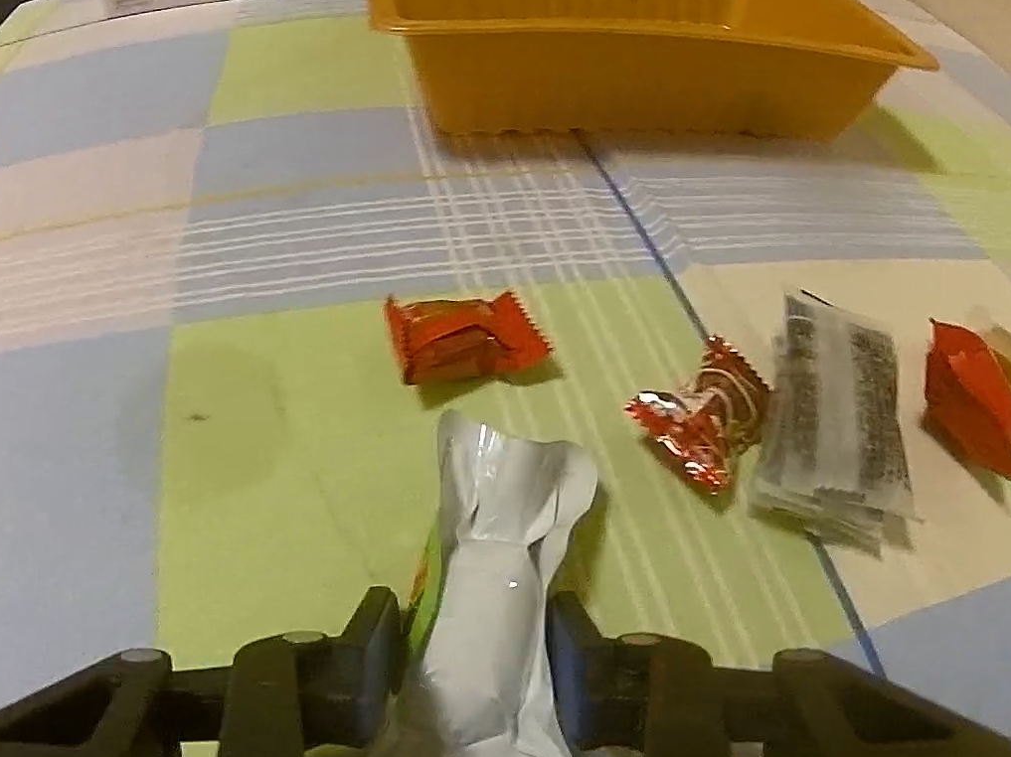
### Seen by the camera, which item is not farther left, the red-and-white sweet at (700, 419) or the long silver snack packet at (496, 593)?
The red-and-white sweet.

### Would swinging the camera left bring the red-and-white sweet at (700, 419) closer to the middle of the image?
No.

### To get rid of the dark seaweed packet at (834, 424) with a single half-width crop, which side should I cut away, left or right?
Right.

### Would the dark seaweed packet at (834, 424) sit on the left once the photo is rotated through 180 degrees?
Yes.

